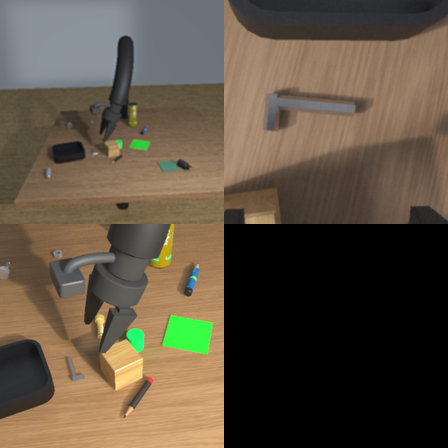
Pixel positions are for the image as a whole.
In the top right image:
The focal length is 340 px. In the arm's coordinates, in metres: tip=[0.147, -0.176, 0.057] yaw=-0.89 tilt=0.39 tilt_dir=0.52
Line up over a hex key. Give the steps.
Hex key: pixel (302, 106)
Where the gripper would land: (310, 185)
Gap right in the image ≈ -0.005 m
Gap up in the image ≈ 0.045 m
Image right, in the arm's axes = (cos(yaw), sin(yaw)) = (cos(-0.89), sin(-0.89)) = (0.629, -0.777)
Image up, in the arm's axes = (-sin(yaw), cos(yaw)) = (0.777, 0.629)
Move = gap right × image right + gap up × image up = -0.005 × (0.629, -0.777) + 0.045 × (0.777, 0.629) = (0.032, 0.032) m
Goal = tip + move = (0.147, -0.176) + (0.032, 0.032) = (0.179, -0.144) m
Length of the move = √(0.032² + 0.032²) = 0.045 m
Already lined up (within 0.02 m)? 0.045 ≥ 0.02, so no
